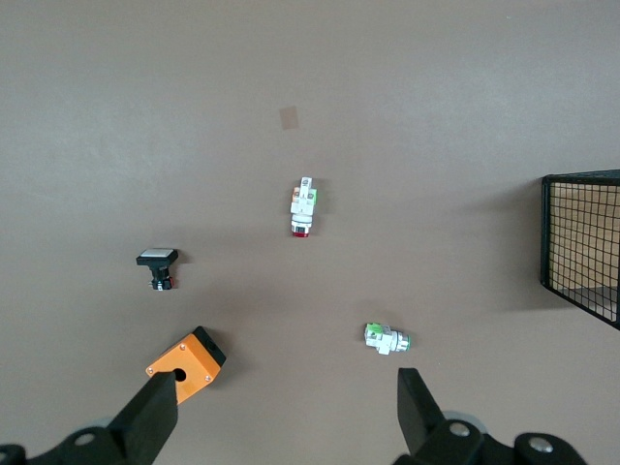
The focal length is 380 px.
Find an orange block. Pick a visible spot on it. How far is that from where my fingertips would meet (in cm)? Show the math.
Where the fingertips would meet: pixel (289, 378), depth: about 16.4 cm
Orange block: pixel (195, 358), depth: about 53.0 cm
Forward = object depth - fingertip depth = 53.0 - 16.4 = 36.6 cm
Right of the fingertips: about -15.7 cm
Down from the fingertips: about 11.1 cm
Distance = sqrt(forward^2 + right^2 + down^2) = sqrt(36.6^2 + (-15.7)^2 + 11.1^2) = 41.3 cm
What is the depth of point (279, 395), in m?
0.607
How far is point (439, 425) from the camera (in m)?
0.110
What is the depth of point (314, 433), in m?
0.615
